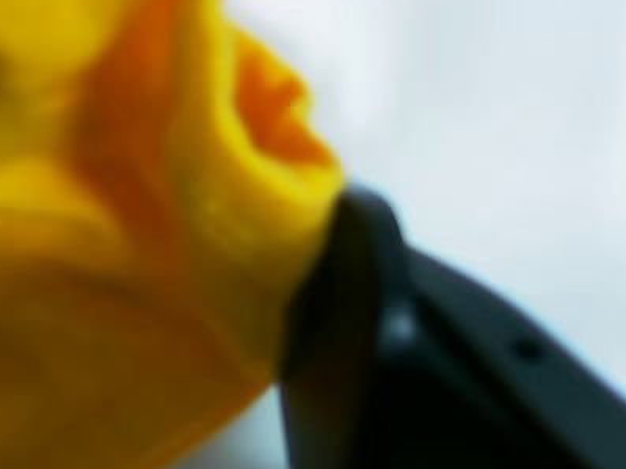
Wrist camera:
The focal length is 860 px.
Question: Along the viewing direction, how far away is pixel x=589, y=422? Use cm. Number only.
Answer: 7.3

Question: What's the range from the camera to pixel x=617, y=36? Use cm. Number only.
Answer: 16.3

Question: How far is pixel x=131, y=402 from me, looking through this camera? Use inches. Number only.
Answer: 4.4

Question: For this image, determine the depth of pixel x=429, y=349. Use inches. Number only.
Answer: 3.2

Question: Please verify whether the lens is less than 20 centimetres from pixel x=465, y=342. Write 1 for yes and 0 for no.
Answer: 1

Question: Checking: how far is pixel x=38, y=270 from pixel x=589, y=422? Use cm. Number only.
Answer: 6.6

